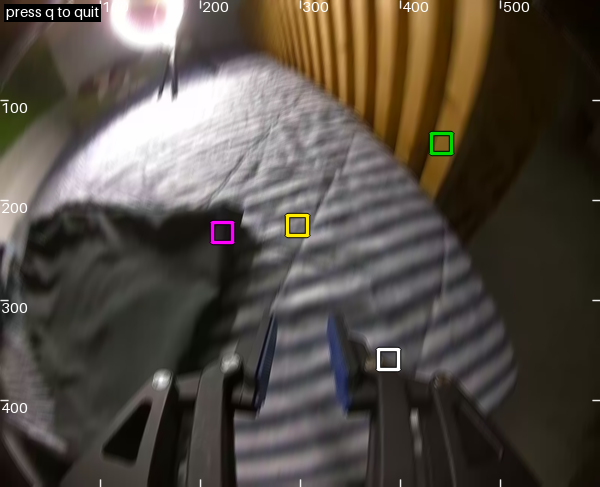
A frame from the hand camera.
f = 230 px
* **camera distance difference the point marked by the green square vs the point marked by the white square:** 0.050 metres
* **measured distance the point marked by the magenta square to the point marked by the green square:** 0.227 metres
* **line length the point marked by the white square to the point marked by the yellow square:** 0.127 metres
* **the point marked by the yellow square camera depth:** 0.193 metres
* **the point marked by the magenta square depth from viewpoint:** 0.182 metres
